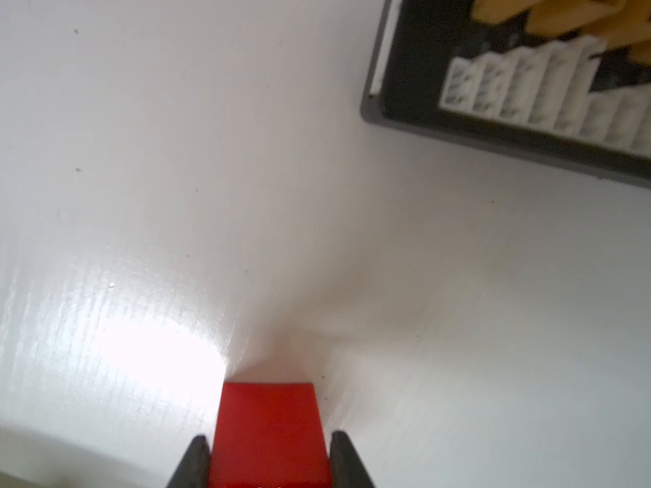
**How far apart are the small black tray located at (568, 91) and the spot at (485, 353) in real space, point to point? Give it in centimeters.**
8.0

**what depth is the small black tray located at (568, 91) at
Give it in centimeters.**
9.4

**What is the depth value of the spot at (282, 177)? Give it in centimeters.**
10.1

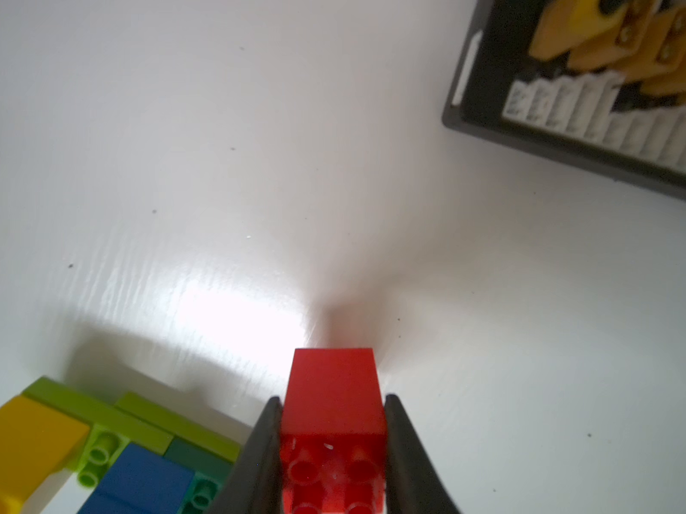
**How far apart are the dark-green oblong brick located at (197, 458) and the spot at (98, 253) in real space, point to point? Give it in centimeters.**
9.4

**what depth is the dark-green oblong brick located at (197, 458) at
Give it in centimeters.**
12.6

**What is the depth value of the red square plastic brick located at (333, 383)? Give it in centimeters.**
9.6

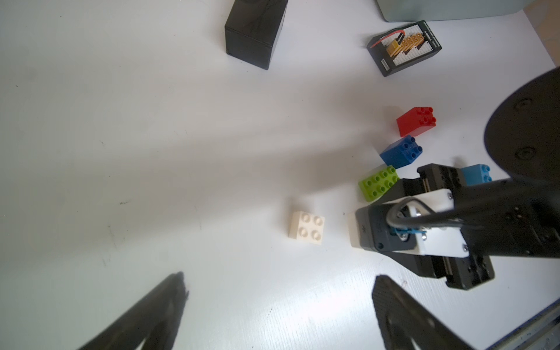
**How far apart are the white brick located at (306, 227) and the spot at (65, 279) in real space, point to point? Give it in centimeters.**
26.1

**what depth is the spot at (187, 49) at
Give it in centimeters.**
29.1

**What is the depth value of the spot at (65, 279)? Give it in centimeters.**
20.4

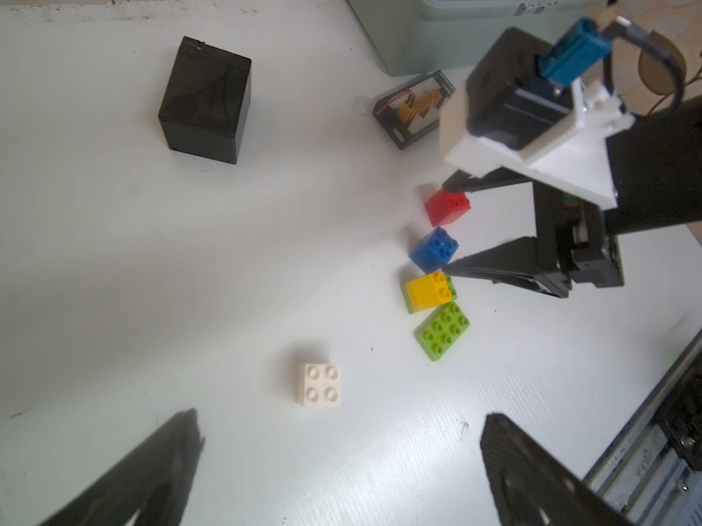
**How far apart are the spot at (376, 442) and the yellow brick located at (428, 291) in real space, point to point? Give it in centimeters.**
14.6

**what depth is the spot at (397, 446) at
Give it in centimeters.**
28.4

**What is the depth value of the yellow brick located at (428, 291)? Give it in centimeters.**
31.0

